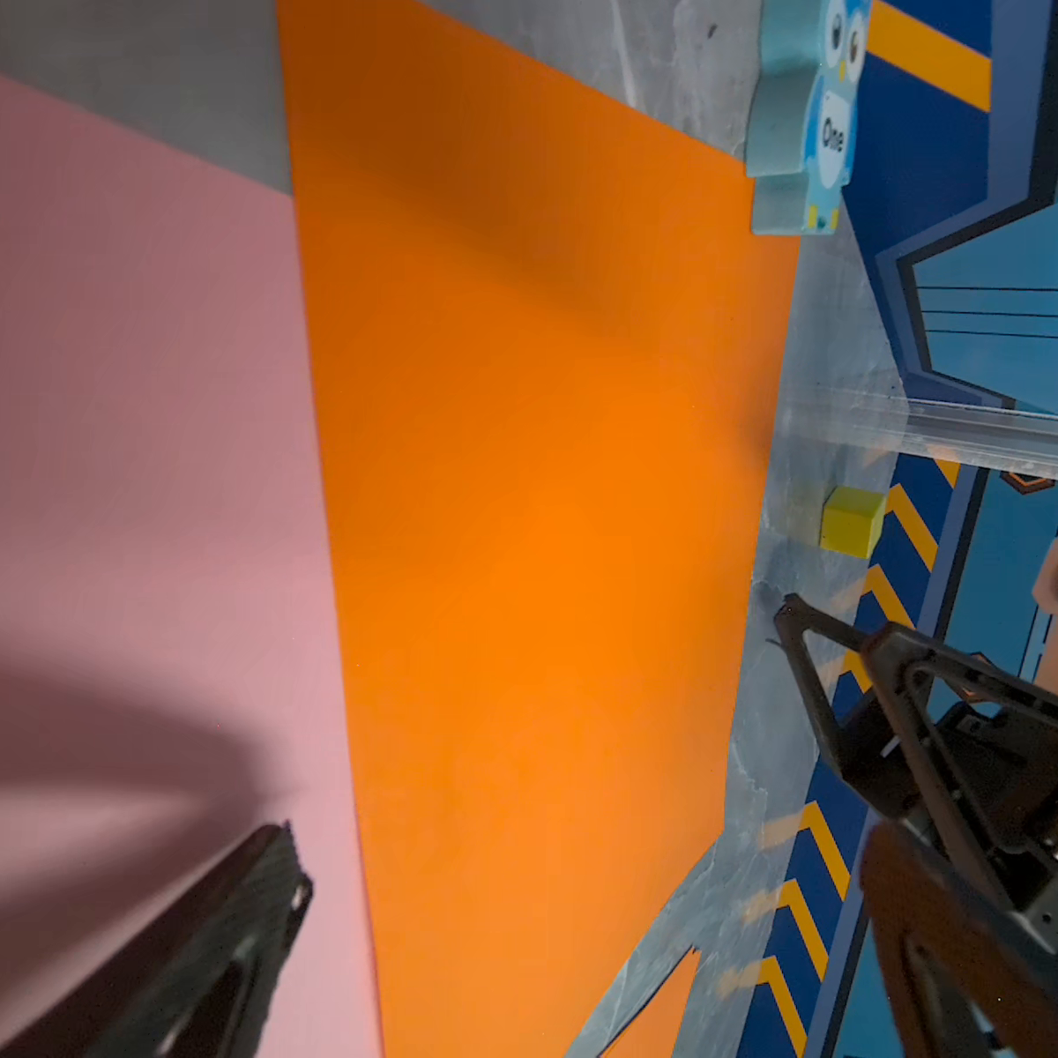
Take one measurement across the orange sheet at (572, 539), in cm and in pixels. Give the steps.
Real size: about 29.7 cm
Edges: (531, 61), (611, 978)
Size in the image = sqrt((611 - 531)^2 + (978 - 61)^2) = 920 px
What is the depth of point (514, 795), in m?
0.16
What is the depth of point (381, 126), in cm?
9.0
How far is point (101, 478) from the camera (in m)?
0.07
